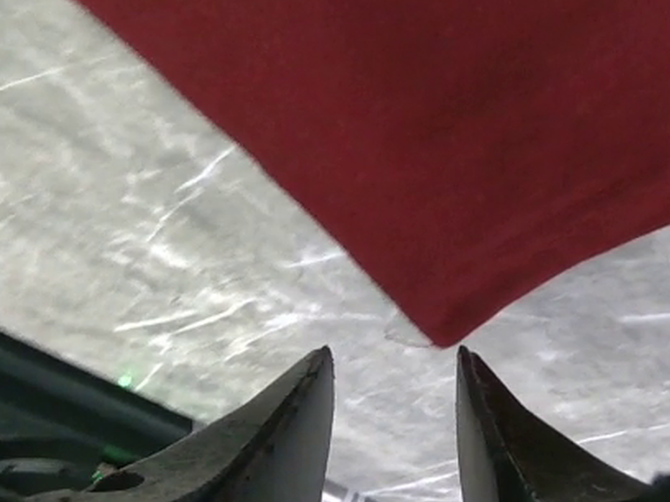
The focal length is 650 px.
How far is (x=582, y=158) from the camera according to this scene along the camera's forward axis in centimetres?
14.4

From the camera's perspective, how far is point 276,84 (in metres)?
0.134

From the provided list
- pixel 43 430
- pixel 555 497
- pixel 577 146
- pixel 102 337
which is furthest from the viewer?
pixel 43 430

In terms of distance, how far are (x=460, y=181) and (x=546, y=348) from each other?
8.0cm

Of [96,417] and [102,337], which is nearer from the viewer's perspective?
[102,337]

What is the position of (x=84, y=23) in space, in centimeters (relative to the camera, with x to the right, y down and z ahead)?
(-4.5, -4.1, 12.6)

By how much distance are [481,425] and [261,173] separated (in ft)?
0.264

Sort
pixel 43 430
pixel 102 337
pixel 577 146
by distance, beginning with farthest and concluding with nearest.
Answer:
pixel 43 430 > pixel 102 337 > pixel 577 146

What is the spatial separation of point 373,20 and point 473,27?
19 mm

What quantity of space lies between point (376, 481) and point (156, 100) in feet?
0.627

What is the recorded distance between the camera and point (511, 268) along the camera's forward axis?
0.562 ft

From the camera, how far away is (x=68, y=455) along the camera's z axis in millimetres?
217

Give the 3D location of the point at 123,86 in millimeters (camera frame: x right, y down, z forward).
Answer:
(-41, -33, 135)

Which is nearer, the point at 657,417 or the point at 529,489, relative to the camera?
the point at 529,489

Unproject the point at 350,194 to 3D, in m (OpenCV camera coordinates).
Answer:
(0.004, -0.013, 0.154)

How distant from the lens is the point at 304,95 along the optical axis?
0.135 m

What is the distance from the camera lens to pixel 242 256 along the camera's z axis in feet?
0.558

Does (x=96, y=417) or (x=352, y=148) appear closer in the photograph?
(x=352, y=148)

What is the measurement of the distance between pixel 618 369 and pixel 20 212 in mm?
185

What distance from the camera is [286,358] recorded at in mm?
204

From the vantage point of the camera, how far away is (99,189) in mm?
155

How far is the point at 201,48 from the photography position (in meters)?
0.129
